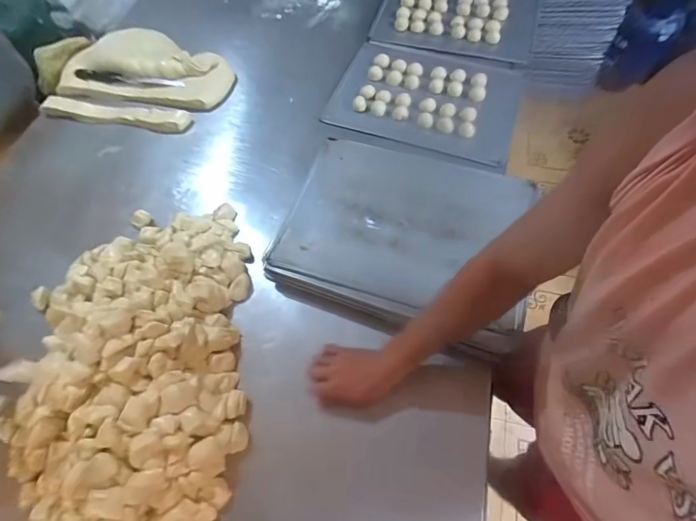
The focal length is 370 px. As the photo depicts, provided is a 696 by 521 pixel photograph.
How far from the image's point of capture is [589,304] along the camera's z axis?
32.6cm

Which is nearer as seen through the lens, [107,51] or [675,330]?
[675,330]

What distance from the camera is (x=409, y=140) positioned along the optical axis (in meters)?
0.860

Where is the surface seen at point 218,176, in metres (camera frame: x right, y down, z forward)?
(-0.297, -0.192, 0.845)

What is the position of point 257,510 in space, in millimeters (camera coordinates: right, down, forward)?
(-139, 384, 566)

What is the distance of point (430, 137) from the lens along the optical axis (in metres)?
0.864

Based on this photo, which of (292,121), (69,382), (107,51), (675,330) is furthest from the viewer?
(107,51)

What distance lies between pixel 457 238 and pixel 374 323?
225mm

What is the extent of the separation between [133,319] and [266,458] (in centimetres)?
31.1

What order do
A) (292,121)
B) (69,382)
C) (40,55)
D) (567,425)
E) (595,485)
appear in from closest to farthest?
1. (595,485)
2. (567,425)
3. (69,382)
4. (292,121)
5. (40,55)

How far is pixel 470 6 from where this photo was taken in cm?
106.6

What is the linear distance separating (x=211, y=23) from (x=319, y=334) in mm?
1208

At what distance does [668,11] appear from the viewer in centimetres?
171.6

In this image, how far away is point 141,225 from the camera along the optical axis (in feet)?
2.583

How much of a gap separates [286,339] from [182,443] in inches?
8.91

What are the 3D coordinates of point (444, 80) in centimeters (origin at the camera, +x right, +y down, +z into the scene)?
(24.7, -46.0, 93.9)

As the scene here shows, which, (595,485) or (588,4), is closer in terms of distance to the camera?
(595,485)

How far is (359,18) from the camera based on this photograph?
1.098 m

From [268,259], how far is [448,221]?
0.352m

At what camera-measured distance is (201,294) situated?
25.70 inches

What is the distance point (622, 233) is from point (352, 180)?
55.6 centimetres

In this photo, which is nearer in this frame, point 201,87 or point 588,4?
point 201,87

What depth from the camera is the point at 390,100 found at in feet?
3.054
